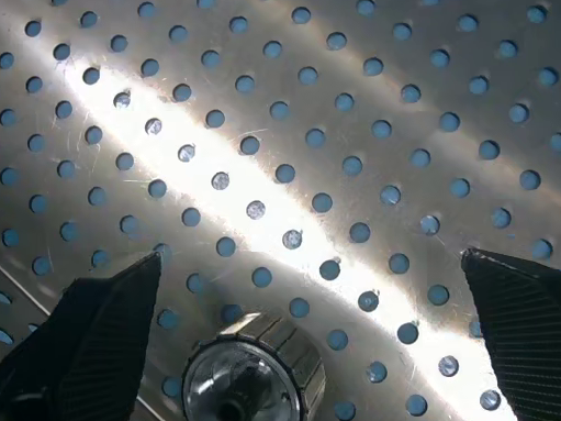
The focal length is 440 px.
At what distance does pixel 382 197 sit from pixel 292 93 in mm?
47

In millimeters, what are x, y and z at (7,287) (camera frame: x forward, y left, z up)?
(144, 94, -27)

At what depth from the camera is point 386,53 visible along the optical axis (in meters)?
0.15

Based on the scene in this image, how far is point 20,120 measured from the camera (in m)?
0.15

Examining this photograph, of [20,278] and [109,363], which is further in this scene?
[20,278]

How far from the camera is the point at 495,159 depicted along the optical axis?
14.9 centimetres

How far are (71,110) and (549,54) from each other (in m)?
0.17

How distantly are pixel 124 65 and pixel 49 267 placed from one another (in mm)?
76

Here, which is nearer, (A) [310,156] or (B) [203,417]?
(B) [203,417]

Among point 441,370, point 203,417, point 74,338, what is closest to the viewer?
point 74,338

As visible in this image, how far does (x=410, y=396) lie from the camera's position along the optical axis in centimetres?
13.9

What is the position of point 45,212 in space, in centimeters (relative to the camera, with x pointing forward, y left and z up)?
(14.9, 8.3, -0.1)

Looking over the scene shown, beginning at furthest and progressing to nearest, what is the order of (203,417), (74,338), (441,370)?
1. (441,370)
2. (203,417)
3. (74,338)

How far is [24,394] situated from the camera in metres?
0.05

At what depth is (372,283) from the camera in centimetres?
14.4

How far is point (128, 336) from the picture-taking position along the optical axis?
8.0 cm

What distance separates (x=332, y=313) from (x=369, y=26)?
10.1 cm

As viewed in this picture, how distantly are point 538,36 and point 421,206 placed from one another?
0.07 meters

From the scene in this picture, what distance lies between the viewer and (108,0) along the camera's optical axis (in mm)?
158

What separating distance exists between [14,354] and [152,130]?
103 mm

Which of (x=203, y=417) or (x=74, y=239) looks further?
(x=74, y=239)

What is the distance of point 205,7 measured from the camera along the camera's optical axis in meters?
0.16

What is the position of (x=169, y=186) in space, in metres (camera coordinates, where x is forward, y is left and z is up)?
(0.149, 0.038, 0.008)
